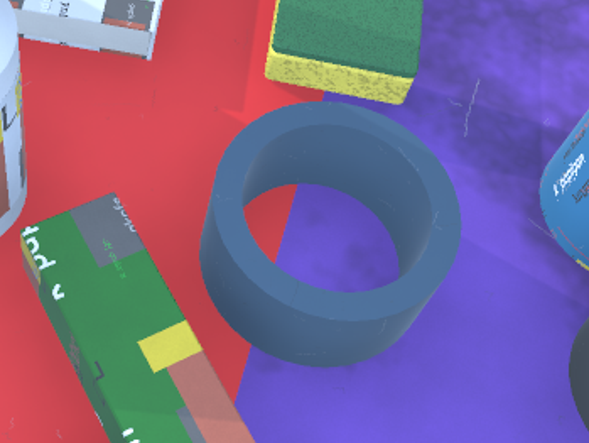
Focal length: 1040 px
- what is distance between the surface at <63, 229> and the surface at <174, 154>
(1) 0.295m
(2) 0.127m
(3) 0.083m
(4) 0.193m
- (3) 0.083m
- whats closer to the camera the surface at <292, 92> or the surface at <299, 332>
(1) the surface at <299, 332>
(2) the surface at <292, 92>
- (1) the surface at <299, 332>
- Is the surface at <456, 63> farther from the camera than the surface at <353, 127>, or is it the other way around?
(1) the surface at <456, 63>
(2) the surface at <353, 127>
- (1) the surface at <456, 63>
- For this image, determine the depth of the surface at <63, 229>.
(1) 0.403m
(2) 0.194m
- (1) 0.403m
- Measure the straight-line distance from the surface at <292, 92> to the surface at <98, 355>.
(1) 0.177m
(2) 0.344m
- (1) 0.177m
- Depth of the surface at <174, 154> from the viewer?
(1) 0.470m
(2) 0.949m
(3) 0.233m
(4) 1.914m
- (1) 0.470m
- How far from the surface at <299, 332> is the surface at <353, 127>?
(1) 0.089m
(2) 0.060m
(3) 0.040m
- (1) 0.089m
